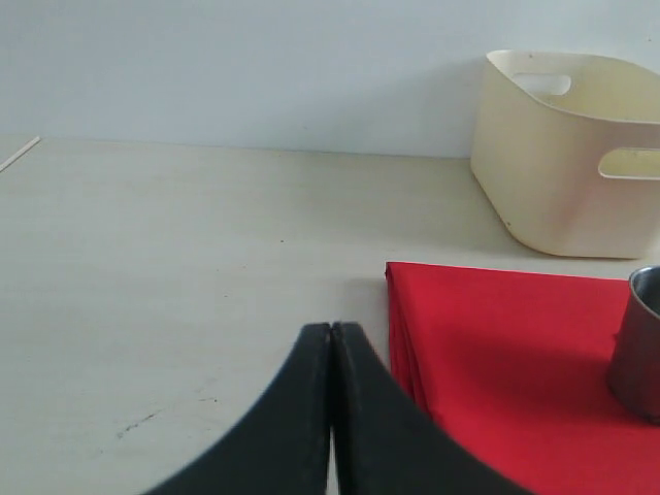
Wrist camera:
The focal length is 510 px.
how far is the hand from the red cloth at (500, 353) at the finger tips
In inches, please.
10.0

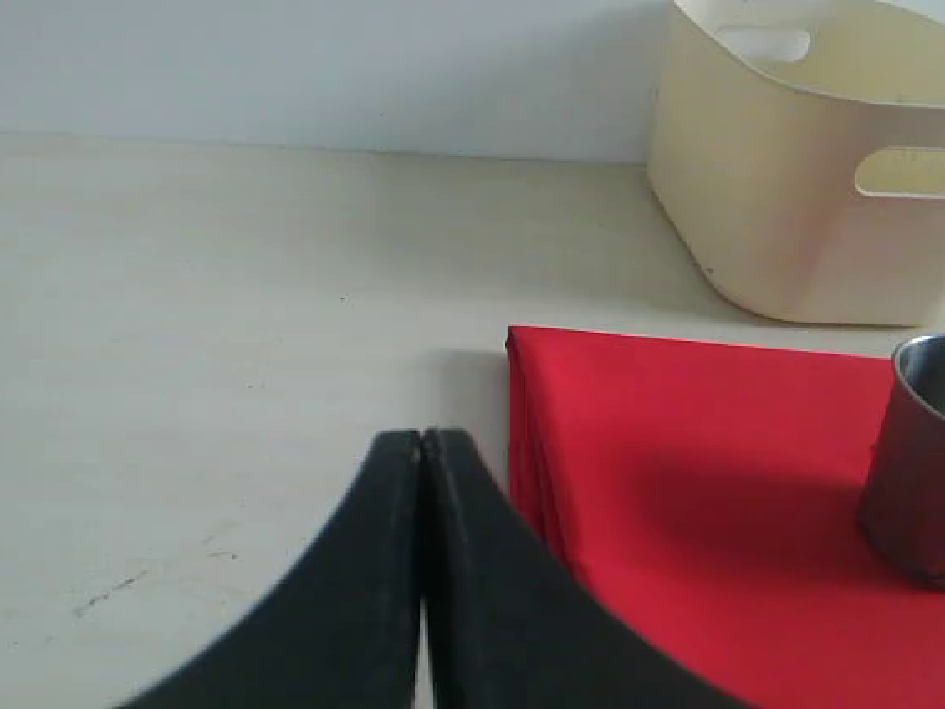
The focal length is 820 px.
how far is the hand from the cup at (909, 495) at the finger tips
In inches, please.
10.4

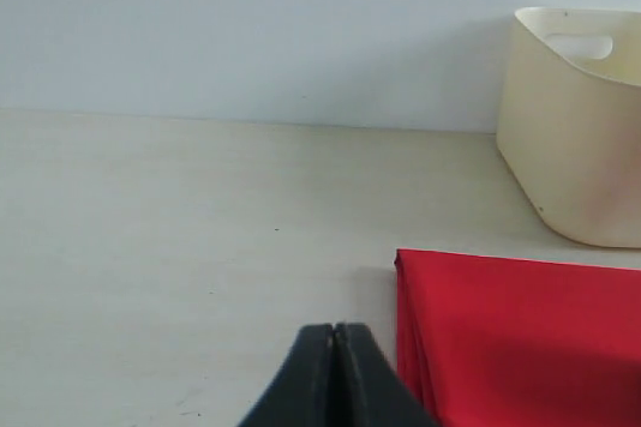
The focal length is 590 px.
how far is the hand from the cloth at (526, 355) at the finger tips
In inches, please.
10.3

